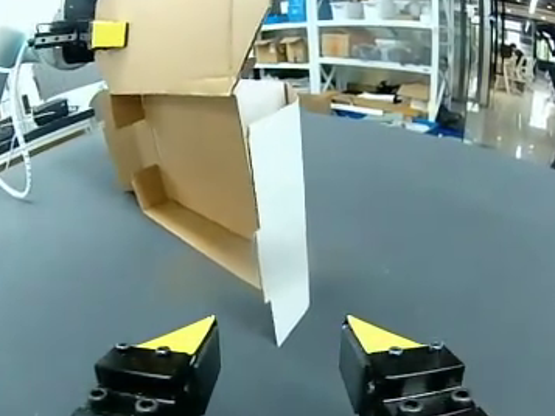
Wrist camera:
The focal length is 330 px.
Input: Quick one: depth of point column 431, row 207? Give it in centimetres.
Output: Point column 431, row 207 lies at roughly 30.8 cm from the camera.
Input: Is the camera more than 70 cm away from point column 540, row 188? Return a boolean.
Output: false
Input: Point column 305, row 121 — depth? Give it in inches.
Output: From the viewpoint of this photo, point column 305, row 121 is 24.1 in away.
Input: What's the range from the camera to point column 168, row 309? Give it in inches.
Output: The range from the camera to point column 168, row 309 is 8.4 in.
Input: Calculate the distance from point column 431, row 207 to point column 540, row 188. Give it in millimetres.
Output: From point column 431, row 207 to point column 540, row 188 it is 191 mm.
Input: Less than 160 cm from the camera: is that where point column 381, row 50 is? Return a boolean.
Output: false
